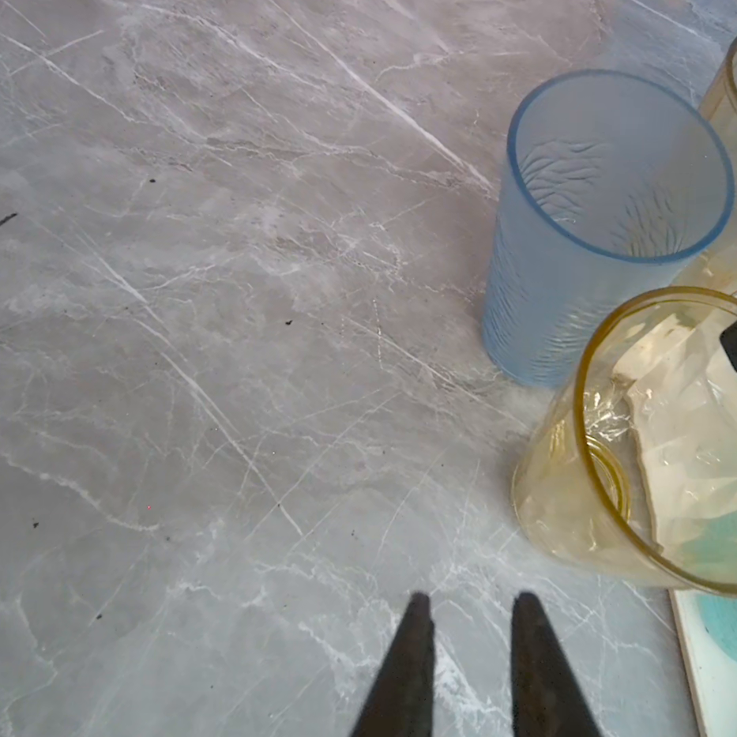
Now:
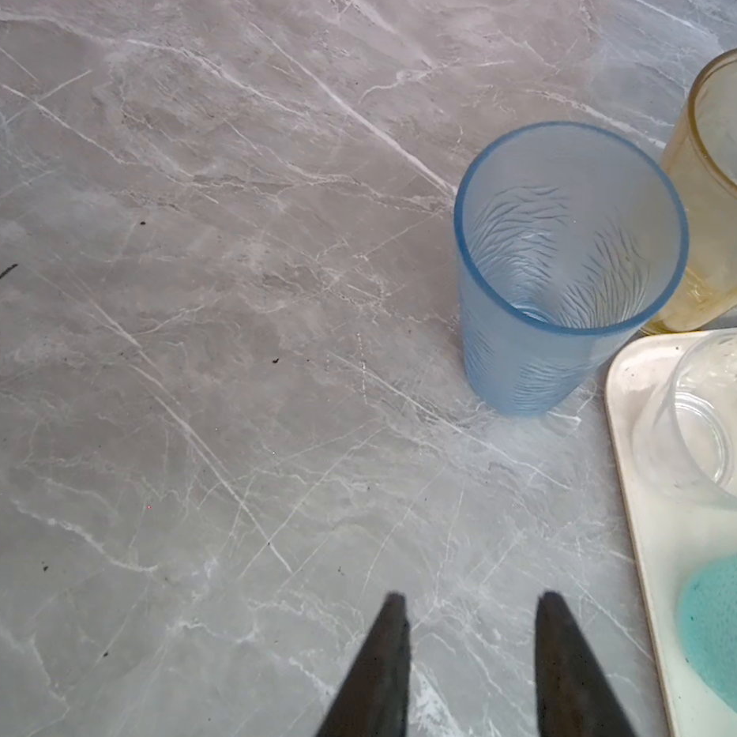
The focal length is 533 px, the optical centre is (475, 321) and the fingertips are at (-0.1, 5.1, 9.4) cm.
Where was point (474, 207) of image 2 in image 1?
[521, 148]
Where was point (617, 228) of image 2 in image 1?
[651, 187]
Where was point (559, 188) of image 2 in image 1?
[595, 144]
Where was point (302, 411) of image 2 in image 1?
[316, 373]
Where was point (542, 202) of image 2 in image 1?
[576, 161]
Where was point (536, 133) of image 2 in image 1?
[579, 80]
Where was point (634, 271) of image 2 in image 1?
[667, 227]
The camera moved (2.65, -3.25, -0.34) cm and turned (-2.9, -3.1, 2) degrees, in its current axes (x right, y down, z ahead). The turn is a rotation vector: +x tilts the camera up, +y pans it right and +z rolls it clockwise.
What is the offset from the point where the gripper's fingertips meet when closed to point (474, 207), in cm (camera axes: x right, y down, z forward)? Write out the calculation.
In image 1: (521, 148)
Lens distortion: small
Corrected for the turn = (521, 148) rotated by (2.9, 3.1, -2) degrees = (545, 114)
Shift in y = 114 − 207 = -93 px
Pixels from centre = 114 − 321 = -207 px
Depth = (focal length × move down − pixels from centre × move ahead) / shift = (533 × (-3.25) − (-207) × (-0.34)) / (-93) = (-1732.25 − 70.38) / (-93) = -1802.63 / (-93) = 19.4 cm
Right of the camera ≈ 0.0 cm
Down from the camera ≈ -3.9 cm
Offset = (right, down, depth) − fingertips = (0.0, -3.9, 19.4) − (-0.1, 5.1, 9.4) = (0.1, -9.0, 10.0) cm
If I closed now, would that point be between the fingertips? no
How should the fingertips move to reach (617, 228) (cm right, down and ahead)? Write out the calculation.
In image 1: (651, 187)
Lens distortion: small
Corrected for the turn = (651, 187) rotated by (2.9, 3.1, -2) degrees = (681, 148)
Shift in y = 148 − 228 = -80 px
Pixels from centre = 148 − 321 = -173 px
Depth = (focal length × move down − pixels from centre × move ahead) / shift = (533 × (-3.25) − (-173) × (-0.34)) / (-80) = (-1732.25 − 58.82) / (-80) = -1791.07 / (-80) = 22.4 cm
Right of the camera ≈ 6.0 cm
Down from the camera ≈ -3.7 cm
Offset = (right, down, depth) − fingertips = (6.0, -3.7, 22.4) − (-0.1, 5.1, 9.4) = (6.1, -8.8, 13.0) cm
If I closed now, would that point be between the fingertips? no
